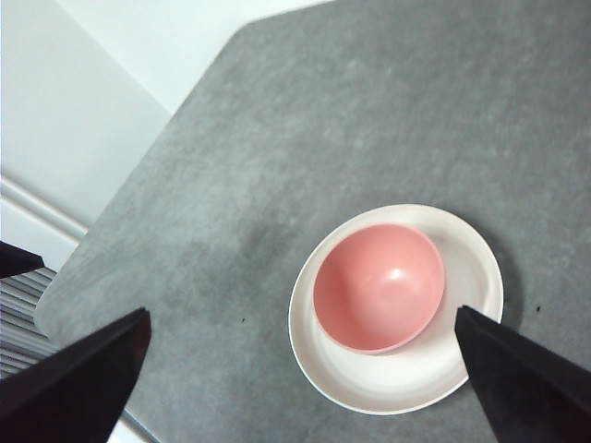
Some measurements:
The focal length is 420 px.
[INFO] the plate @ <411, 377> vertical alignment error from the tool axis, hand camera: down: 0.18m
[INFO] the plate @ <411, 377> offset left or right of the gripper: right: 0.09m
[INFO] the bowl @ <380, 281> L/R of the gripper: right
[INFO] axial distance tip to the bowl @ <380, 281>: 0.26m
